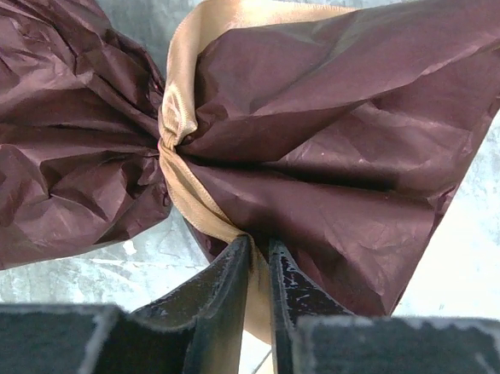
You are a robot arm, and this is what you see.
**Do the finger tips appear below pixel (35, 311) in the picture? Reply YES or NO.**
NO.

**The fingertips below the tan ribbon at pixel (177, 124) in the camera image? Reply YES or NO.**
YES.

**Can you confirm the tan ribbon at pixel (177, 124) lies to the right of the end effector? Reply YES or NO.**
NO.

